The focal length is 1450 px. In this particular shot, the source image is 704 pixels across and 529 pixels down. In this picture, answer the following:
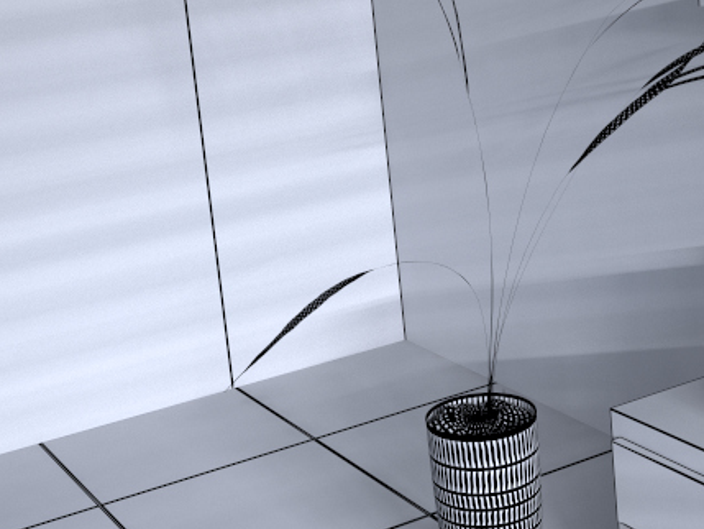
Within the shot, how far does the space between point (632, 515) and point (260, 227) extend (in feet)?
6.21

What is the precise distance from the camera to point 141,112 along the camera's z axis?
411 centimetres

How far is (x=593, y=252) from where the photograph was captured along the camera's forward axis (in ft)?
12.0

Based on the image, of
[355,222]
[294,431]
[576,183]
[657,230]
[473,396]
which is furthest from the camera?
[355,222]

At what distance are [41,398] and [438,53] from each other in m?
1.48

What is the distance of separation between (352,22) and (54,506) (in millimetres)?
1661

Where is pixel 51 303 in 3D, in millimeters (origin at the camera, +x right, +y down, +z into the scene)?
(-838, 103, 4102)

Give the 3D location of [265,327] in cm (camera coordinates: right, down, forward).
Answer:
(-26, 19, 443)

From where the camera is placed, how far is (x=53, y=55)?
3.96 meters

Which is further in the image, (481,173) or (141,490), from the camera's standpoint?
(481,173)

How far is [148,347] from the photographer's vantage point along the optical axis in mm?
4265

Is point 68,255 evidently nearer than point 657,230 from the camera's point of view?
No

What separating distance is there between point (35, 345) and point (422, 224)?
119 cm

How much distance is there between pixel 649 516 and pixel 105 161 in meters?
2.01

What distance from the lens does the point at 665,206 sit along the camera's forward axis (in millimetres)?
3361

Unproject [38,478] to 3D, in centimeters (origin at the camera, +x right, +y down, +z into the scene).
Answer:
(-83, 56, 392)

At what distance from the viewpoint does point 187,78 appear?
4158 millimetres

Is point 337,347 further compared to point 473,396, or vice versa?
point 337,347

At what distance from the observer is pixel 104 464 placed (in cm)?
397

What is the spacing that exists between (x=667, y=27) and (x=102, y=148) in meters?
1.67

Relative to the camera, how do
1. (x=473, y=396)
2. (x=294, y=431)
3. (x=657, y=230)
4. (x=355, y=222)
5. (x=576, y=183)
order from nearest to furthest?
1. (x=473, y=396)
2. (x=657, y=230)
3. (x=576, y=183)
4. (x=294, y=431)
5. (x=355, y=222)

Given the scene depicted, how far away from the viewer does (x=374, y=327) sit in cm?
462

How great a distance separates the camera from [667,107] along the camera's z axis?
10.7 feet
